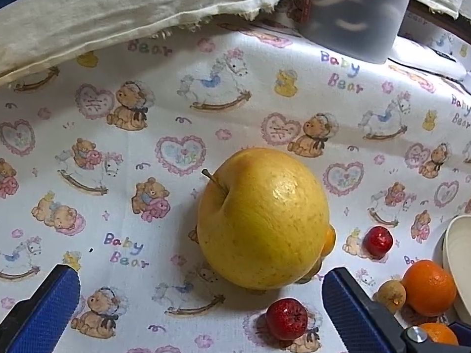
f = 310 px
(1) Q: distance between the small red fruit at (287, 318) and the big yellow apple at (263, 218)?
Solution: About 6.7 centimetres apart.
(2) With the gripper opened to 5 centimetres, will the big yellow apple fit between the fingers?
Solution: Nope
(3) Can you tell how far the big yellow apple is from the camera?
Solution: I'd say 15.4 centimetres.
